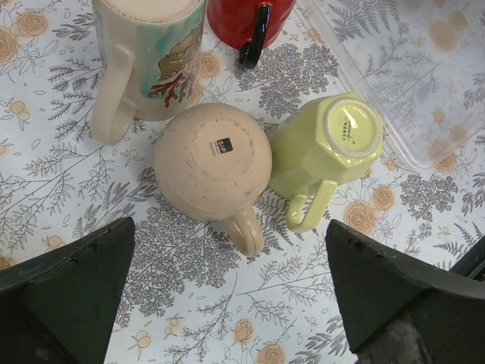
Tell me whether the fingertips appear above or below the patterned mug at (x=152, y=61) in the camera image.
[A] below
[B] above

A

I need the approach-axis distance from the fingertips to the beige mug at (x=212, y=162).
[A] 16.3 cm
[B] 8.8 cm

B

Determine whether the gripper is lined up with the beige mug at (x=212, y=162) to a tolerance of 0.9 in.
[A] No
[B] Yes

A

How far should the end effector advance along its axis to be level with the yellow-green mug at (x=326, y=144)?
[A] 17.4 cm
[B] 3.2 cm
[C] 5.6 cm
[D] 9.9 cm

D

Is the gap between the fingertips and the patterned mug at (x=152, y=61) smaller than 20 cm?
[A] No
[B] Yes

B

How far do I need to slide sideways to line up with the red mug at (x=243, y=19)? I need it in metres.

Right by 0.013 m

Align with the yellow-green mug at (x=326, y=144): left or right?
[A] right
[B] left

A

